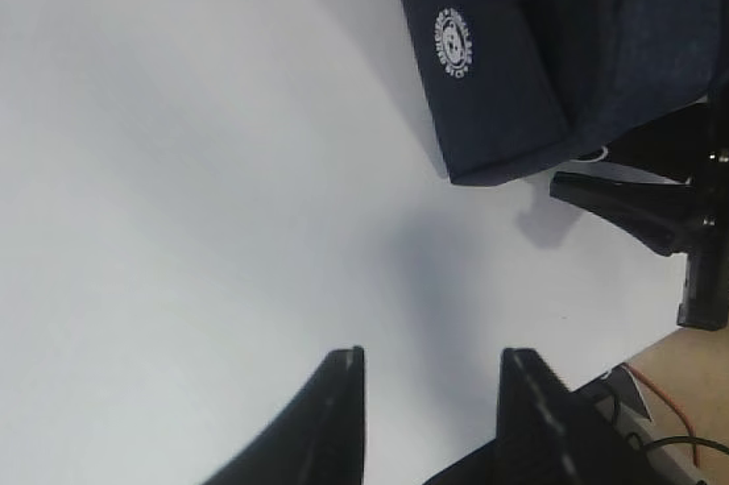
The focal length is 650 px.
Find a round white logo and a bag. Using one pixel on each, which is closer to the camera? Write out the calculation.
Round white logo: at (452, 36), depth ≈ 32.6 cm
Bag: at (560, 38), depth ≈ 25.4 cm
Comparison: 25.4 < 32.6
Closer: bag
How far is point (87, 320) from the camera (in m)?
0.34
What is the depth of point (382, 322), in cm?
37.0
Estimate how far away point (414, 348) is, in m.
0.37
